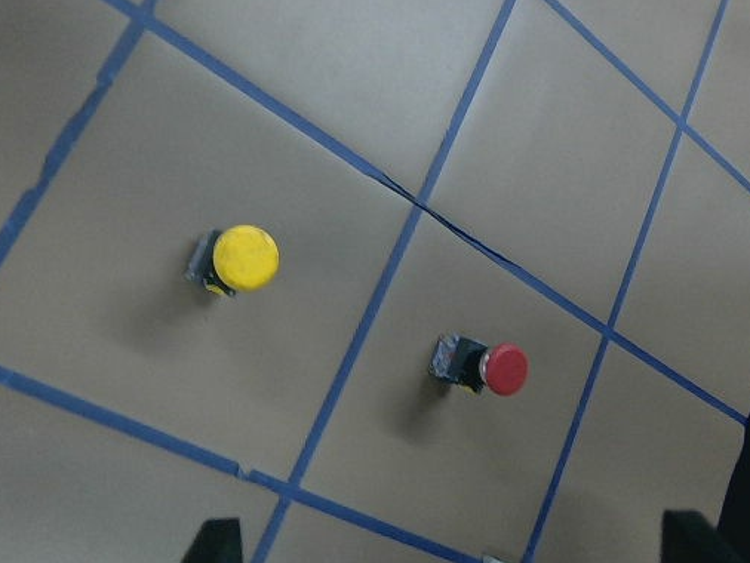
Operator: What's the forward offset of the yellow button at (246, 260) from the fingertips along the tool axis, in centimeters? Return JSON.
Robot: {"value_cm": 24.3}
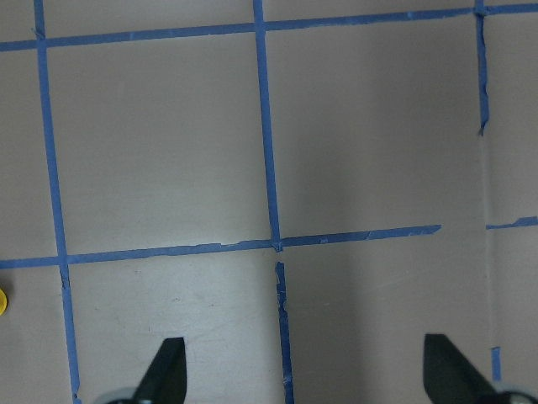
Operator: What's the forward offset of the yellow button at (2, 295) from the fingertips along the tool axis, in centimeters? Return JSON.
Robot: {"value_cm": 26.0}
